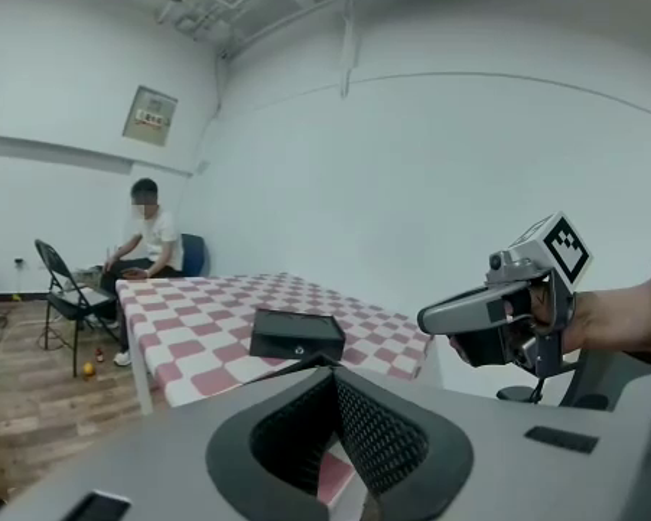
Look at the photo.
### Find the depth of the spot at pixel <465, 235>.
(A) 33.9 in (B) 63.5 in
(A) 33.9 in

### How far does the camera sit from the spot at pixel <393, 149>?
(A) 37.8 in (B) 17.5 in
(A) 37.8 in

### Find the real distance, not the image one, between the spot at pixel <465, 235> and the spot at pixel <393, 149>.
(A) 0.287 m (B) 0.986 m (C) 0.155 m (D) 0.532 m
(D) 0.532 m

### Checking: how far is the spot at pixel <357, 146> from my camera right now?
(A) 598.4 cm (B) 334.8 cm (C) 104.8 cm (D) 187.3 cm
(C) 104.8 cm

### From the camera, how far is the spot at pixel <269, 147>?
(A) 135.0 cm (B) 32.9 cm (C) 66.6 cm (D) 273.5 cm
(A) 135.0 cm

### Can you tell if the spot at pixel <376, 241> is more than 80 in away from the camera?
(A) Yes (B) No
(B) No

